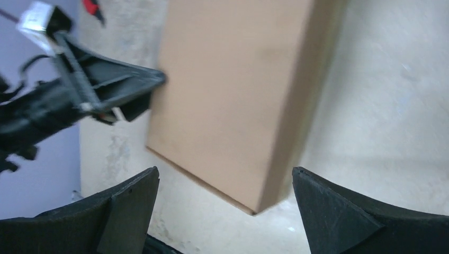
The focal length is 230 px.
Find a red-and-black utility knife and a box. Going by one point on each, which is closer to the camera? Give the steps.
Red-and-black utility knife: at (96, 12), depth ≈ 50.4 cm
Box: at (245, 48), depth ≈ 20.9 cm
Compare the depths: 20.9 < 50.4
Answer: box
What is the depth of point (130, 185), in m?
0.114
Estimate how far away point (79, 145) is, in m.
0.613
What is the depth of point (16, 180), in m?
0.526
